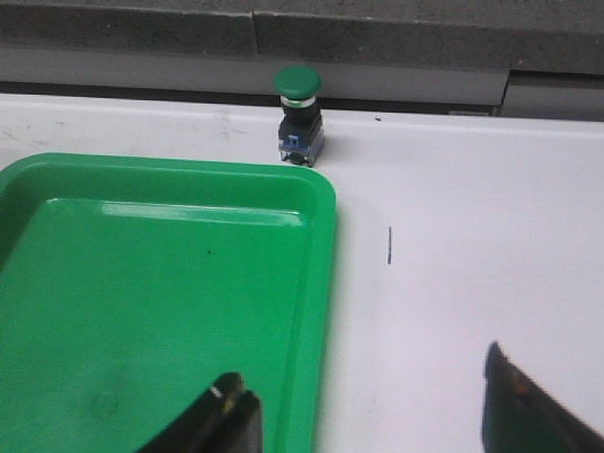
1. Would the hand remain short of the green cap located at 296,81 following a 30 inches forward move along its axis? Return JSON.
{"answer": false}
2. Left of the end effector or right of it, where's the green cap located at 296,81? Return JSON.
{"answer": "left"}
